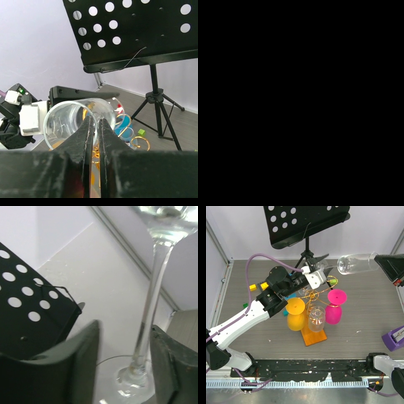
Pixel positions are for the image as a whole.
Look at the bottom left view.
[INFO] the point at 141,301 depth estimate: 81 centimeters.
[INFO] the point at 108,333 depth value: 71 centimeters.
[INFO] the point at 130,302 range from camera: 78 centimeters.
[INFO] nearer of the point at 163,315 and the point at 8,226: The point at 8,226.
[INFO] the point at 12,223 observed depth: 60 centimeters.
